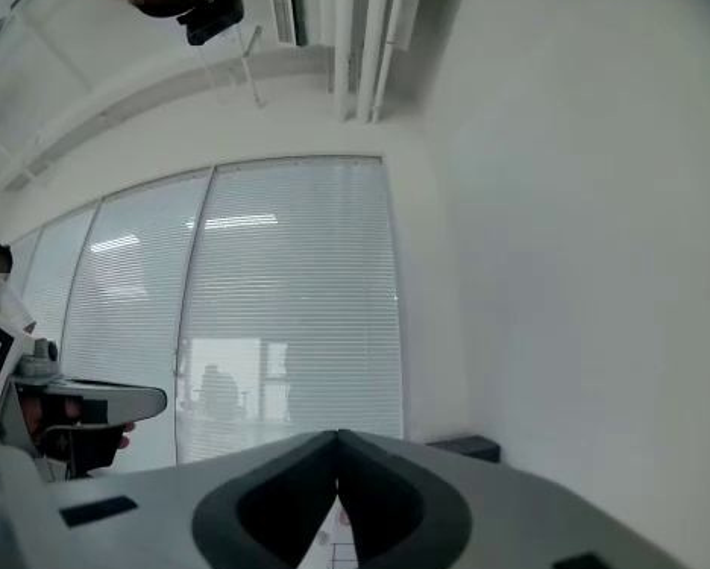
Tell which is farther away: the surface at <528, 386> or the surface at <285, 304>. Between the surface at <528, 386> and the surface at <285, 304>, the greater distance from the camera belongs to the surface at <285, 304>.
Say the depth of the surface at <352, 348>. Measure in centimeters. The distance from the camera to the surface at <352, 348> is 95.2 cm.
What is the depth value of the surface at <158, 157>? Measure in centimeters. The camera sees the surface at <158, 157> at a depth of 128.3 cm.
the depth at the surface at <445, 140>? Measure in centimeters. The scene depth at the surface at <445, 140> is 113.4 cm.
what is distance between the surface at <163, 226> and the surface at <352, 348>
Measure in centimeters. A string stretched from the surface at <163, 226> to the surface at <352, 348> would measure 127.2 cm.
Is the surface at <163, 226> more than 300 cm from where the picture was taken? Nope
